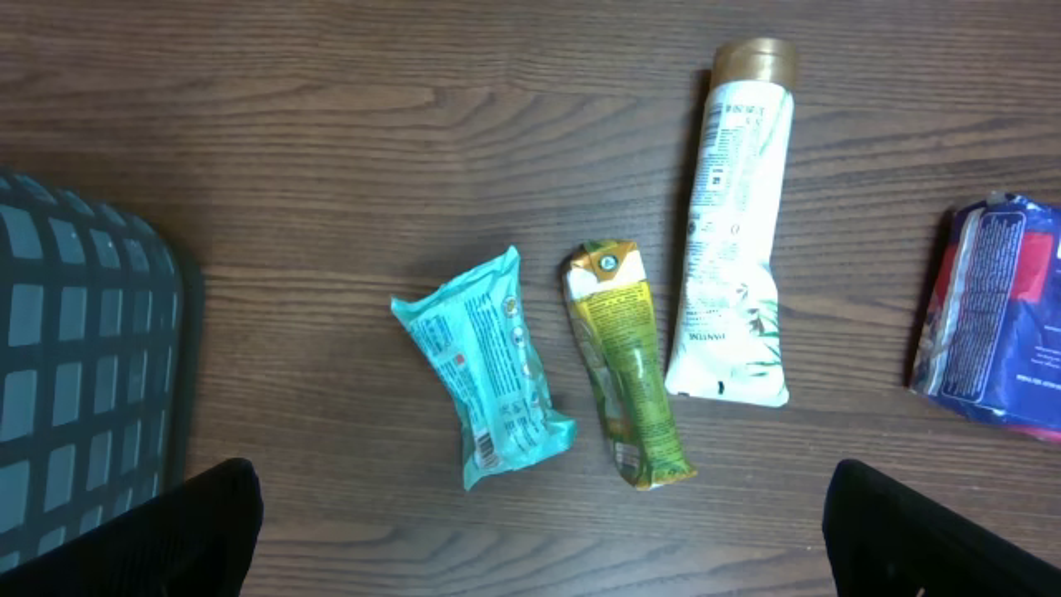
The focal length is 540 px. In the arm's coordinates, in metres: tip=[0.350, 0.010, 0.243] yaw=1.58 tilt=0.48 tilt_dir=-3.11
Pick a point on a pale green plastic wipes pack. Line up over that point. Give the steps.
Pale green plastic wipes pack: pixel (466, 325)
Spot straight below the gripper: (534, 367)
Error right in the image ≈ -0.040 m
Error up in the image ≈ 0.024 m
Image right, in the arm's axes = (cos(yaw), sin(yaw)) = (cos(1.58), sin(1.58)) = (-0.009, 1.000)
Image up, in the arm's axes = (-sin(yaw), cos(yaw)) = (-1.000, -0.009)
Move = error right * image right + error up * image up = -0.040 * (-0.009, 1.000) + 0.024 * (-1.000, -0.009) = (-0.024, -0.040) m
Target = tip + move = (0.350, 0.010) + (-0.024, -0.040) = (0.326, -0.030) m
Distance to move = sqrt((-0.024)^2 + (-0.040)^2) = 0.047 m
Lined up before moving (within 0.02 m)? 0.047 >= 0.02, so no
